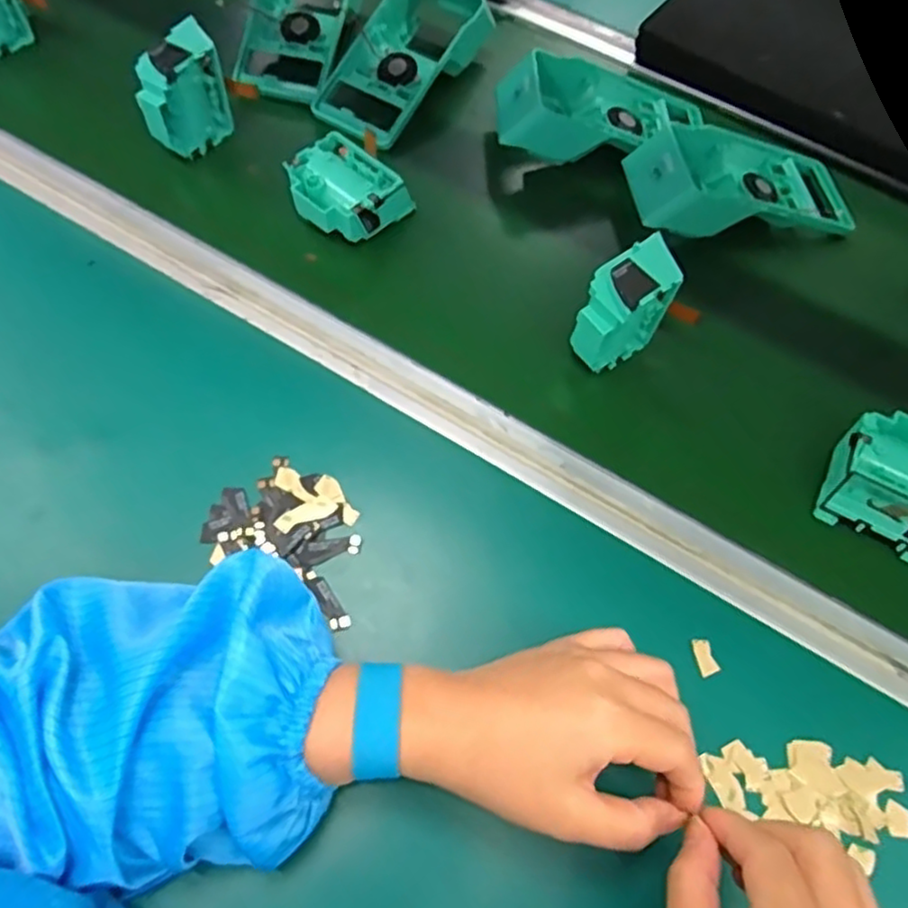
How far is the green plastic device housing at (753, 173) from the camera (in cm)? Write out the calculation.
Endpoints: (626, 180), (834, 180)
Actual size ≈ 17.0 cm
Size in the image = 834 − 626 = 208 px
Focal length ≈ 680 px
Depth = focal length × actual size / size in the image = 680 × 17.0 / 208 = 55.6 cm
